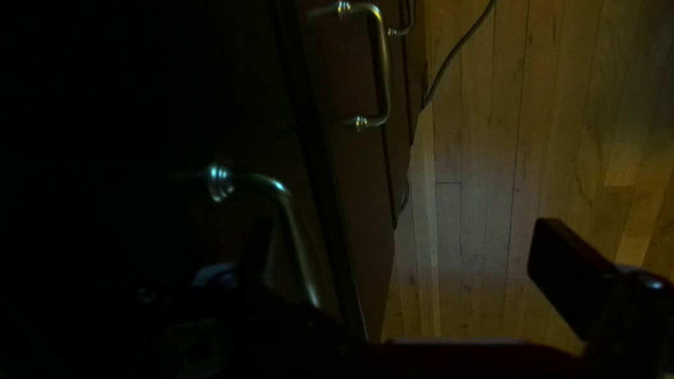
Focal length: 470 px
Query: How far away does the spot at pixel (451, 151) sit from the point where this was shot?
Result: Around 116.1 cm.
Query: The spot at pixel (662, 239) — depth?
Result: Around 118.2 cm.
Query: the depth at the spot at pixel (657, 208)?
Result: Around 113.1 cm.
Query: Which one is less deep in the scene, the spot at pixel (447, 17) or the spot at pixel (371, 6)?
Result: The spot at pixel (371, 6).
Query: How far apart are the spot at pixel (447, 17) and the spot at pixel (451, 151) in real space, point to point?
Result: Around 32.2 cm.
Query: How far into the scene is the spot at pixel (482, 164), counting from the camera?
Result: Around 116.7 cm.
